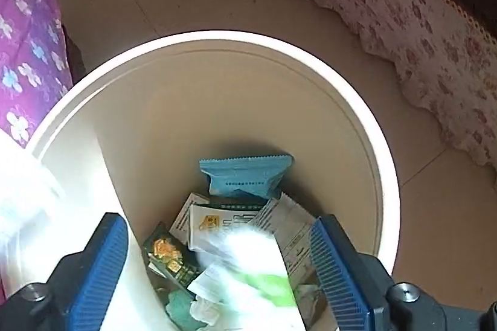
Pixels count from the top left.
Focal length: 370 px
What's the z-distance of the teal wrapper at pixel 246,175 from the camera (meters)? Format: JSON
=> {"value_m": 0.363}
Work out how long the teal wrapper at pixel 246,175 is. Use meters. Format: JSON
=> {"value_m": 0.077}
